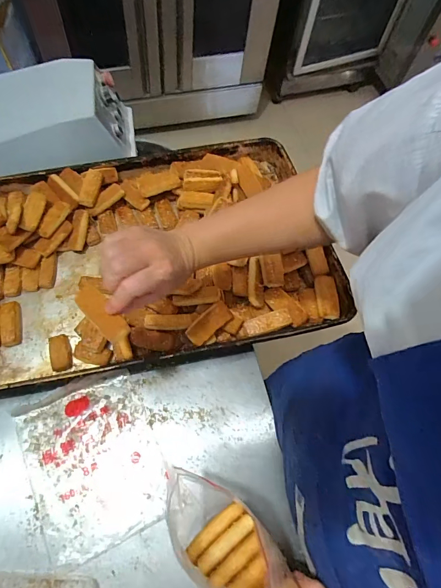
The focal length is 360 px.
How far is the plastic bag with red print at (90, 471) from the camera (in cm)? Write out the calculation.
Edges: (72, 391), (111, 547)
Real span ~ 22.1 cm
Span in the image = sqrt((111 - 72)**2 + (547 - 391)**2) = 161 px
Depth = focal length * real span / span in the image = 360 * 22.1 / 161 = 49.4 cm
